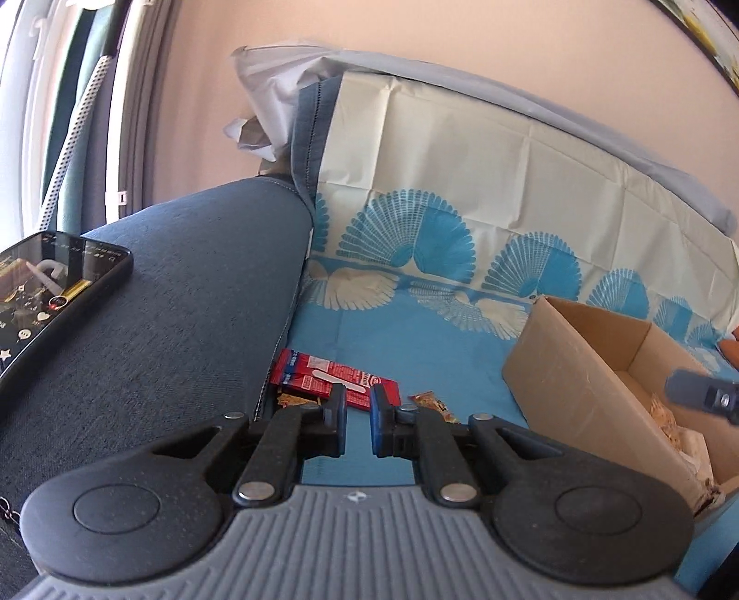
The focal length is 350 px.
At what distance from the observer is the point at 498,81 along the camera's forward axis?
641 millimetres

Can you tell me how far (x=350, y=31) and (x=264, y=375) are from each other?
2.624ft

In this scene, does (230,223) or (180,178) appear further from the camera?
(180,178)

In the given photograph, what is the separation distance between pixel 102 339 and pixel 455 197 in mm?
634

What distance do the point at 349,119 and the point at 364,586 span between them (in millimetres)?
663

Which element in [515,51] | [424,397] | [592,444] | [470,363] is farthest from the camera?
[515,51]

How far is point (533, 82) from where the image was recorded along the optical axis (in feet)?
2.19

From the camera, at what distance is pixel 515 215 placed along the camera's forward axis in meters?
0.64

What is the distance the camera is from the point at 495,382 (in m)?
0.44

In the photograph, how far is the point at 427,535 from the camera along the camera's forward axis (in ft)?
0.16

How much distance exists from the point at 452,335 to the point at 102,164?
720mm

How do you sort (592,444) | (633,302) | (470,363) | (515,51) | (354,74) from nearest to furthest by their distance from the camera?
(592,444), (470,363), (354,74), (515,51), (633,302)

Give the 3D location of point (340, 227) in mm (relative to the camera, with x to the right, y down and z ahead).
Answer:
(-35, -147, 614)

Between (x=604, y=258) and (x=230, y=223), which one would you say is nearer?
(x=230, y=223)

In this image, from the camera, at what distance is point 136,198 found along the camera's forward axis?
707 mm

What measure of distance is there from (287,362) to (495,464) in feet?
1.03

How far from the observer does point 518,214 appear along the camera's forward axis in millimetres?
640

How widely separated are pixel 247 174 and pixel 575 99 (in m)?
0.91

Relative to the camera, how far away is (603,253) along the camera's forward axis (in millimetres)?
674

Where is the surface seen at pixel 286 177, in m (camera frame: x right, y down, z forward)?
(-0.145, -0.260, 0.633)

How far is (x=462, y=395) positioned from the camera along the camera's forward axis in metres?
0.41

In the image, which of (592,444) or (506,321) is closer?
(592,444)

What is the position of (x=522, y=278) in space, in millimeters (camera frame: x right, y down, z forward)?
(347, -65, 675)
